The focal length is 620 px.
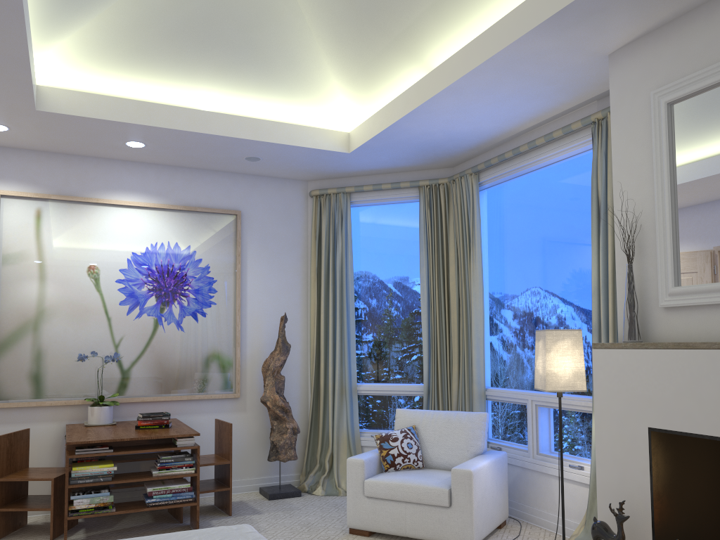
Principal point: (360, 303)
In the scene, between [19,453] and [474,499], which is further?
[19,453]

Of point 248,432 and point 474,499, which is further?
point 248,432

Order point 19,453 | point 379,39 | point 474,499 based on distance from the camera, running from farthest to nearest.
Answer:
point 19,453 → point 379,39 → point 474,499

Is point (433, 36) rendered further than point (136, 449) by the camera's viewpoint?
No

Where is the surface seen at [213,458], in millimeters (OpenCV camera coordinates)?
(-1007, 1067, 4275)

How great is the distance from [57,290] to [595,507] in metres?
3.71

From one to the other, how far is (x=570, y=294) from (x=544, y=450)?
3.21 ft

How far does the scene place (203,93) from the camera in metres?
4.06

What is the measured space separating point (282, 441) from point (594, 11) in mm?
3417

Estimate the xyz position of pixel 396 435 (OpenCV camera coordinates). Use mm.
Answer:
(228, 833, 3926)

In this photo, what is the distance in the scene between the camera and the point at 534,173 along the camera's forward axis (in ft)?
13.5

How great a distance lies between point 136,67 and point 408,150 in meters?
1.84

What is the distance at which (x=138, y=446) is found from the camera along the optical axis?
3.78 metres

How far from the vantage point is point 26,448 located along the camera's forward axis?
398 centimetres

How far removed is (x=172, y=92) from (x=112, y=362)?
1.92 metres

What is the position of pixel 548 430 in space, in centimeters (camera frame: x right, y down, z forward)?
(116, 79, 385)

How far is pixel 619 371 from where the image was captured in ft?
8.98

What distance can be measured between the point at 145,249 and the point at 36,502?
72.5 inches

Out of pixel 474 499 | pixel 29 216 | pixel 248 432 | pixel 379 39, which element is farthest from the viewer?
pixel 248 432

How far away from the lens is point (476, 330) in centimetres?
443

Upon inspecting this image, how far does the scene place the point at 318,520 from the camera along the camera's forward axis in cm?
403

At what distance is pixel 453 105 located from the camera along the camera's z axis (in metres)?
3.58

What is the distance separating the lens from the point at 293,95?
423 cm
